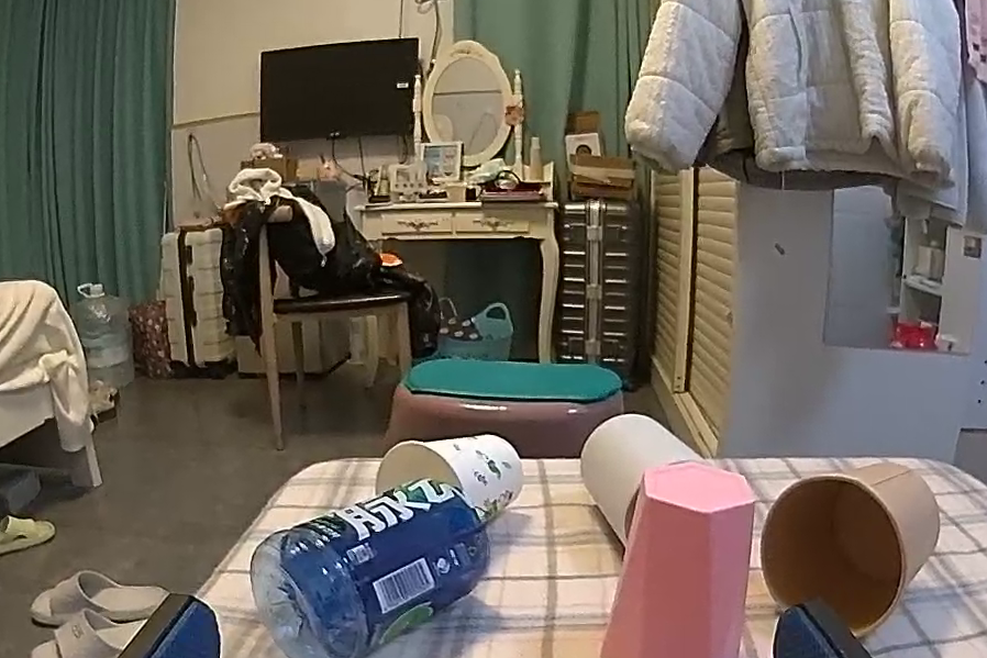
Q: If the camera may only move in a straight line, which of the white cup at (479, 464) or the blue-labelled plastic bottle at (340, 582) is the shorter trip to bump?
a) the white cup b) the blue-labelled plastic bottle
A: b
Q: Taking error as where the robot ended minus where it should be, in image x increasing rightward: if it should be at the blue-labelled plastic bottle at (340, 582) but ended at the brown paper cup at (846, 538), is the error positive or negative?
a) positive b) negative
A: a
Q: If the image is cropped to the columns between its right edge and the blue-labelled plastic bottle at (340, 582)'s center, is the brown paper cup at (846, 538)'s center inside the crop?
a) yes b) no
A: a
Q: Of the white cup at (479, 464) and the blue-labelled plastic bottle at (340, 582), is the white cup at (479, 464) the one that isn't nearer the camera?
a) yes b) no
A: a
